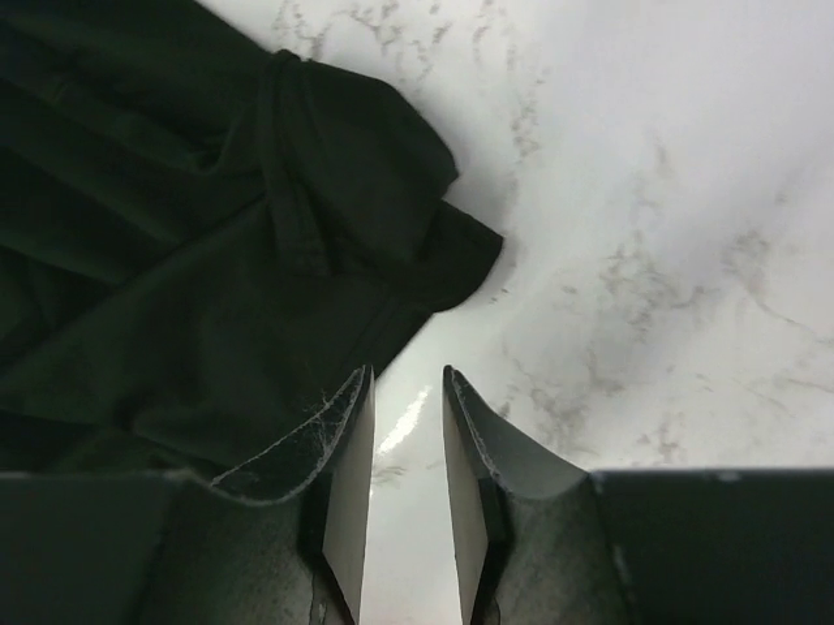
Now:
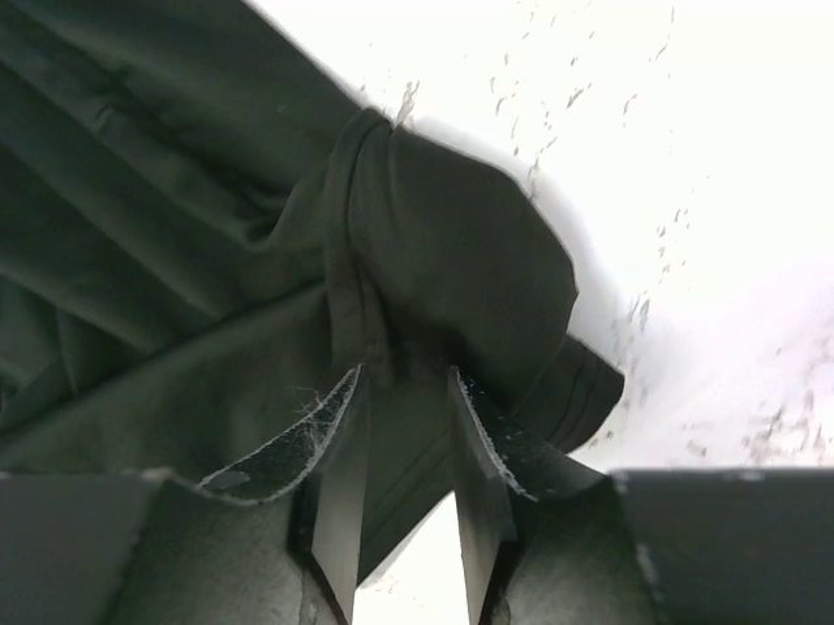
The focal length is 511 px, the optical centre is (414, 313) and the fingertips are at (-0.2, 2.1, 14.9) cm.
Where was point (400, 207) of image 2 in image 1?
[320, 125]
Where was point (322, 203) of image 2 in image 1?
[256, 134]
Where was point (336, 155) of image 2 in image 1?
[262, 95]
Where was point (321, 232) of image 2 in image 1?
[258, 157]
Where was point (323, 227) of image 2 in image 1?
[260, 152]
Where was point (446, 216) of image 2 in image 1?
[355, 128]
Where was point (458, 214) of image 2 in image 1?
[364, 125]
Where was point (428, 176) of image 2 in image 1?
[338, 100]
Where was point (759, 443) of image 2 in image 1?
[609, 275]
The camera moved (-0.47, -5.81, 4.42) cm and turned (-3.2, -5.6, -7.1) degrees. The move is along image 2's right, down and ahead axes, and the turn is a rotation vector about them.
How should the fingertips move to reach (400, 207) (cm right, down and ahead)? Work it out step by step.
Match in image 1: (320, 125)
Lens distortion: small
Without the rotation = (320, 125) rotated by (3.2, 5.6, 7.1) degrees = (395, 87)
Disparity in y = 87 − 207 = -120 px
Pixels from centre = 87 − 313 = -226 px
Depth = (focal length × move down − pixels from centre × move ahead) / disparity = (511 × (-5.81) − (-226) × 4.42) / (-120) = (-2968.91 − (-998.92)) / (-120) = -1969.99 / (-120) = 16.4 cm
Right of the camera = (x − centre x) × depth / focal length = (400 − 414) × 16.4 / 511 = -0.4 cm
Down from the camera = (y − centre y) × depth / focal length = (207 − 313) × 16.4 / 511 = -3.4 cm
From the fingertips = (right, down, depth) − fingertips = (-0.4, -3.4, 16.4) − (-0.2, 2.1, 14.9) = (-0.2, -5.5, 1.5) cm
Is that point where the fingertips would close? no
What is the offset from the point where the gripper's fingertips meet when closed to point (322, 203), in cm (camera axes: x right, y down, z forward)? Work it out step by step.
Match in image 1: (256, 134)
Lens distortion: small
Without the rotation = (256, 134) rotated by (3.2, 5.6, 7.1) degrees = (331, 91)
Disparity in y = 91 − 203 = -112 px
Pixels from centre = 91 − 313 = -222 px
Depth = (focal length × move down − pixels from centre × move ahead) / disparity = (511 × (-5.81) − (-222) × 4.42) / (-112) = (-2968.91 − (-981.24)) / (-112) = -1987.67 / (-112) = 17.7 cm
Right of the camera = (x − centre x) × depth / focal length = (322 − 414) × 17.7 / 511 = -3.2 cm
Down from the camera = (y − centre y) × depth / focal length = (203 − 313) × 17.7 / 511 = -3.8 cm
From the fingertips = (right, down, depth) − fingertips = (-3.2, -3.8, 17.7) − (-0.2, 2.1, 14.9) = (-3.0, -5.9, 2.8) cm
Is that point where the fingertips would close? no
